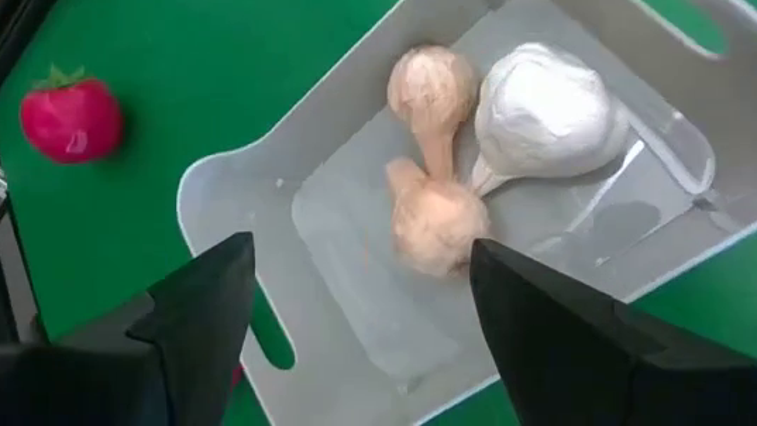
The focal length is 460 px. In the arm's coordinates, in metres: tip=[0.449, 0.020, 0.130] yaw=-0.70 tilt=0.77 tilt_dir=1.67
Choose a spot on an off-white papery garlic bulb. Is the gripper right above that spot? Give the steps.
Off-white papery garlic bulb: at (440, 216)
Where the gripper would land: (502, 248)
Error right in the picture ~ -0.014 m
Error up in the picture ~ 0.014 m
Picture right, in the arm's axes = (cos(yaw), sin(yaw)) = (cos(-0.70), sin(-0.70)) = (0.765, -0.644)
Picture up, in the arm's axes = (-sin(yaw), cos(yaw)) = (0.644, 0.765)
Move = error right * picture right + error up * picture up = -0.014 * (0.765, -0.644) + 0.014 * (0.644, 0.765) = (-0.002, 0.020) m
Target = tip + move = (0.449, 0.020) + (-0.002, 0.020) = (0.447, 0.040) m
Distance to move = sqrt((-0.002)**2 + 0.020**2) = 0.02010 m
Lined up (within 0.02 m)? 0.02010 >= 0.02, so no
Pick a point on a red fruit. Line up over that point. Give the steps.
Red fruit: at (71, 114)
Where the gripper would land: (502, 248)
Error right in the picture ~ -0.270 m
Error up in the picture ~ 0.091 m
Picture right, in the arm's axes = (cos(yaw), sin(yaw)) = (cos(-0.70), sin(-0.70)) = (0.765, -0.644)
Picture up, in the arm's axes = (-sin(yaw), cos(yaw)) = (0.644, 0.765)
Move = error right * picture right + error up * picture up = -0.270 * (0.765, -0.644) + 0.091 * (0.644, 0.765) = (-0.148, 0.243) m
Target = tip + move = (0.449, 0.020) + (-0.148, 0.243) = (0.301, 0.263) m
Distance to move = sqrt((-0.148)**2 + 0.243**2) = 0.285 m
Already lined up (within 0.02 m)? 0.285 >= 0.02, so no
